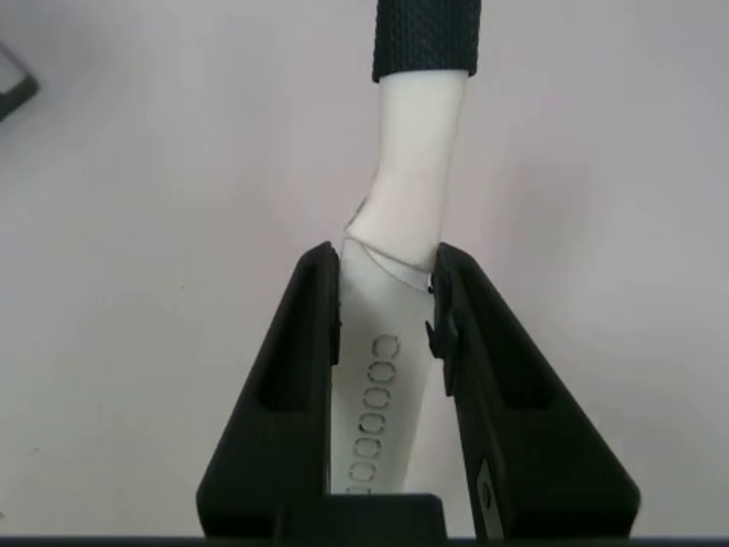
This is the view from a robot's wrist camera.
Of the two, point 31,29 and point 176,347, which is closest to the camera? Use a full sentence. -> Checking point 31,29 against point 176,347, the one with less depth is point 176,347.
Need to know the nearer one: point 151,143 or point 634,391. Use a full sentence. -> From the camera's viewpoint, the closer of point 151,143 and point 634,391 is point 634,391.
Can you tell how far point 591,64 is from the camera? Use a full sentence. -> In this image, the depth of point 591,64 is roughly 26.8 cm.
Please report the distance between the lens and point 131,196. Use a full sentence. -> The image puts point 131,196 at a depth of 25.0 cm.
